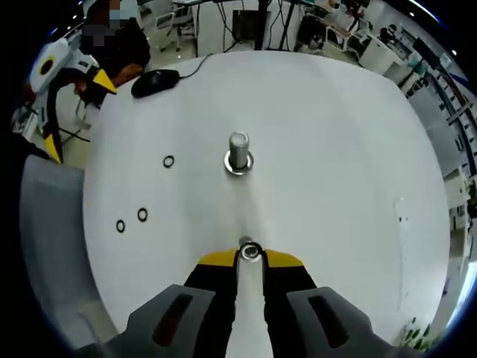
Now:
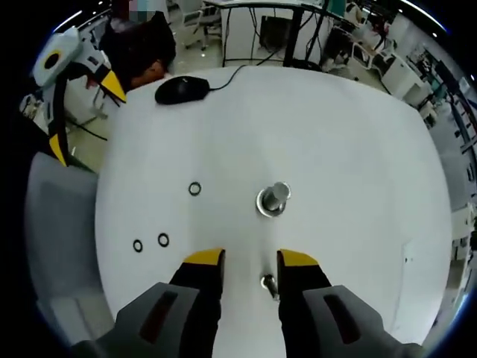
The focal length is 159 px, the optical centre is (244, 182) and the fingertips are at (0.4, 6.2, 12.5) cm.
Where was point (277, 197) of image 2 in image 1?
[236, 144]
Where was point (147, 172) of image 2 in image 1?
[126, 156]
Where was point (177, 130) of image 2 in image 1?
[152, 116]
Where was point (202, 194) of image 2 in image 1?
[175, 165]
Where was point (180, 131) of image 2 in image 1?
[155, 116]
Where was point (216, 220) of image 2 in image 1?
[189, 187]
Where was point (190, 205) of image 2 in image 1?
[165, 177]
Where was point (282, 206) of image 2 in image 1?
[250, 161]
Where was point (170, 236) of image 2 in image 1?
[148, 209]
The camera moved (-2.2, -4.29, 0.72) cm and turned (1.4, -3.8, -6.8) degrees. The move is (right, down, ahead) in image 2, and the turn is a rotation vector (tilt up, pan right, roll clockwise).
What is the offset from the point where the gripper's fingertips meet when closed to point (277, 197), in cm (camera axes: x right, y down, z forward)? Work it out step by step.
Same point in image 1: (236, 144)
Lens distortion: small
Without the rotation = (236, 144) rotated by (-1.4, 3.8, 6.8) degrees = (251, 148)
Disparity in y = 148 - 197 = -49 px
Pixels from centre = 148 - 182 = -34 px
Depth = (focal length * move down - pixels from centre * move ahead) / disparity = (159 * (-4.29) - (-34) * 0.72) / (-49) = (-682.11 - (-24.48)) / (-49) = -657.63 / (-49) = 13.4 cm
Right of the camera = (x - centre x) * depth / focal length = (277 - 244) * 13.4 / 159 = 2.8 cm
Down from the camera = (y - centre y) * depth / focal length = (197 - 182) * 13.4 / 159 = 1.3 cm
Offset = (right, down, depth) - fingertips = (2.8, 1.3, 13.4) - (0.4, 6.2, 12.5) = (2.4, -4.9, 0.9) cm
Between the fingers? no
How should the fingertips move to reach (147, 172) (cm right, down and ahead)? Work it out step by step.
Same point in image 1: (126, 156)
Lens distortion: too large to triangulate
Depth: about 20.7 cm
Right of the camera: about -14.6 cm
Down from the camera: about -1.5 cm
Offset = (right, down, depth) - fingertips = (-14.6, -1.5, 20.7) - (0.4, 6.2, 12.5) = (-15.0, -7.7, 8.2) cm
Between the fingers? no
